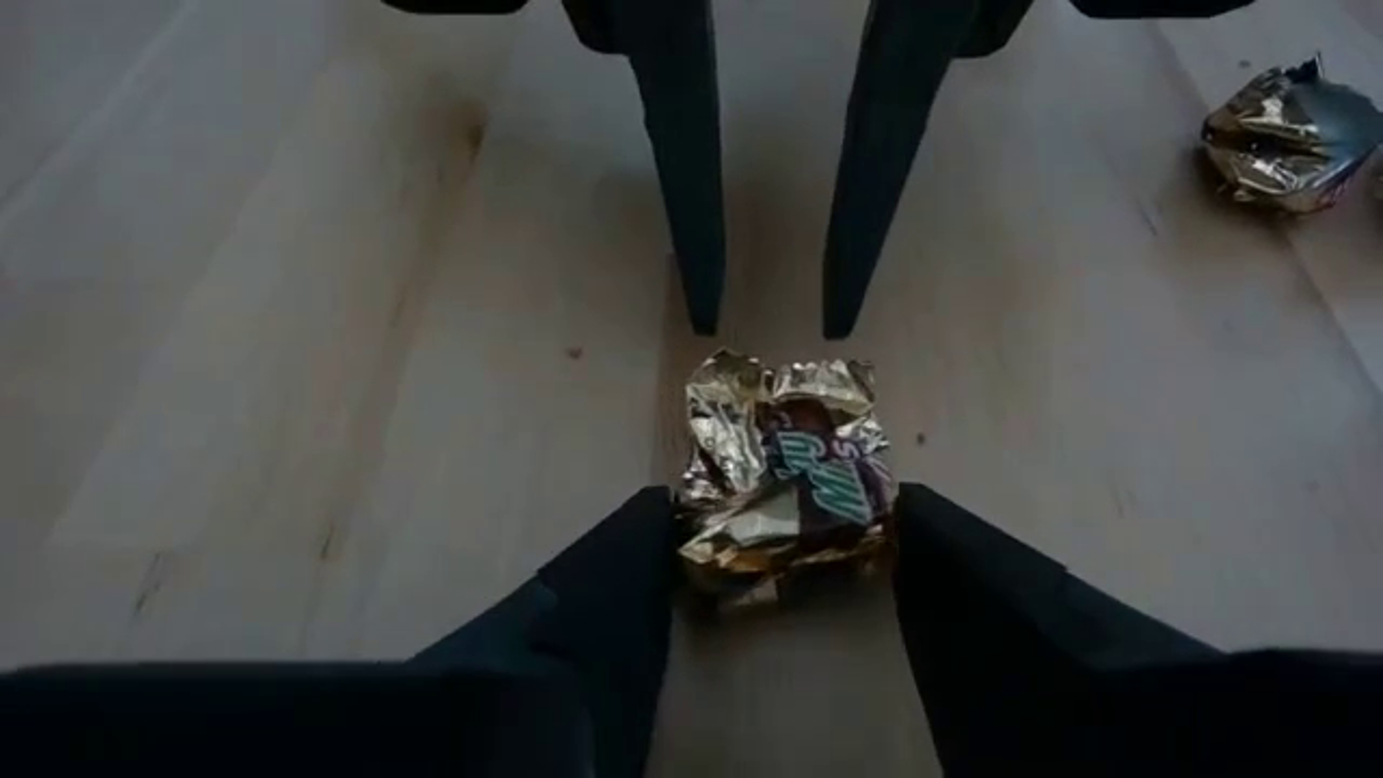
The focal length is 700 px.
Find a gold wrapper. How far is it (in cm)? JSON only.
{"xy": [1293, 132], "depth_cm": 15.4}
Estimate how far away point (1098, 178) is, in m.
0.17
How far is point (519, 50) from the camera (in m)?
0.18
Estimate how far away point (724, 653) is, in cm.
10.2
